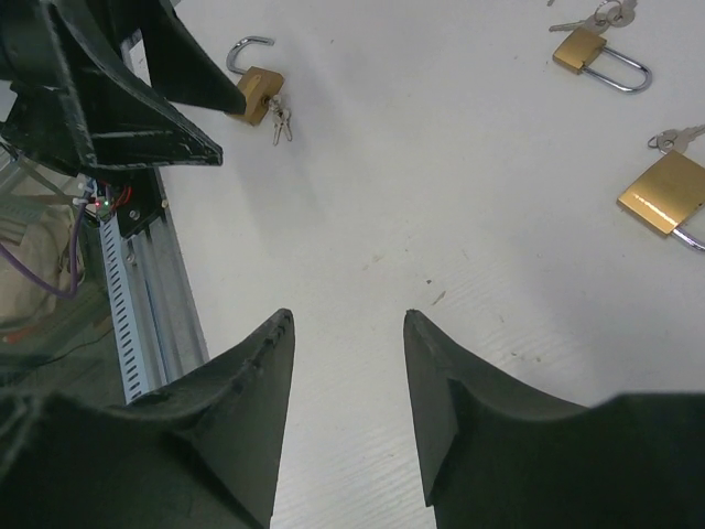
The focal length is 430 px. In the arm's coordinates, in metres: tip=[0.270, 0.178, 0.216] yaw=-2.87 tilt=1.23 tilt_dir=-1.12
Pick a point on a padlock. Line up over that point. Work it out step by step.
Padlock: at (256, 90)
Where the gripper would land: (470, 363)
Gap right in the image ≈ -0.213 m
Gap up in the image ≈ 0.308 m
Image right, in the arm's axes = (cos(yaw), sin(yaw)) = (cos(-2.87), sin(-2.87)) = (-0.963, -0.268)
Image up, in the arm's axes = (-sin(yaw), cos(yaw)) = (0.268, -0.963)
Move = gap right × image right + gap up × image up = -0.213 × (-0.963, -0.268) + 0.308 × (0.268, -0.963) = (0.288, -0.240) m
Goal = tip + move = (0.270, 0.178) + (0.288, -0.240) = (0.558, -0.062) m
Length of the move = √(0.288² + (-0.240)²) = 0.375 m
Lined up to begin with (within 0.02 m)? 0.375 ≥ 0.02, so no
